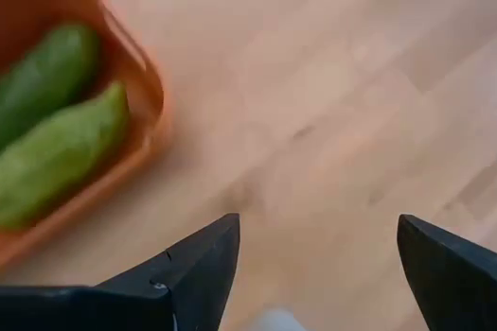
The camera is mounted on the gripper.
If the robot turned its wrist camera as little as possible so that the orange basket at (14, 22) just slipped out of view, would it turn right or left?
right
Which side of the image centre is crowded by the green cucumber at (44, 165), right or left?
left
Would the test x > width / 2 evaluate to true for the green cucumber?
no
